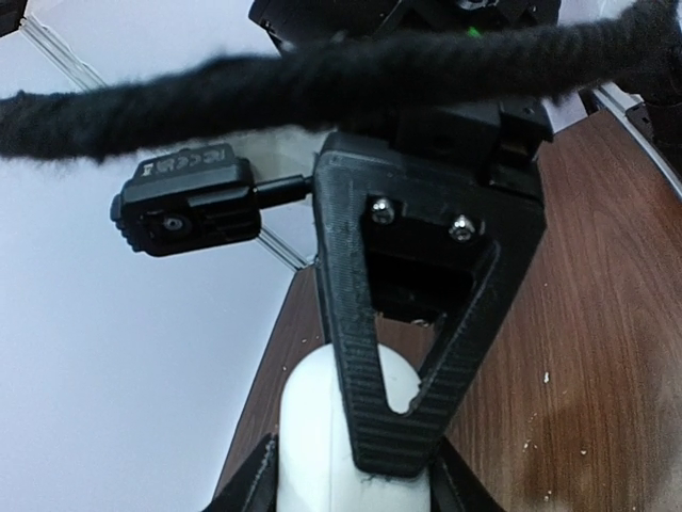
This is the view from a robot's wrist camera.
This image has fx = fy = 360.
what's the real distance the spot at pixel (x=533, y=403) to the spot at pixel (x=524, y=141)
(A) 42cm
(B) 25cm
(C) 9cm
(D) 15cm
B
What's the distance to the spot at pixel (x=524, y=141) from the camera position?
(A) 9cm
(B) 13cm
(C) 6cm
A
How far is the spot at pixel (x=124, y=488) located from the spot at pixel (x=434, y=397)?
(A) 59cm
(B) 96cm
A
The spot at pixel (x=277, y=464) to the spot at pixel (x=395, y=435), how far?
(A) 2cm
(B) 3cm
B
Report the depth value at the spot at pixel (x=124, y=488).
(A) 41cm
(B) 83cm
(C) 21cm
A
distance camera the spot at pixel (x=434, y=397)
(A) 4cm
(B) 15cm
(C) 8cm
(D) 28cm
C
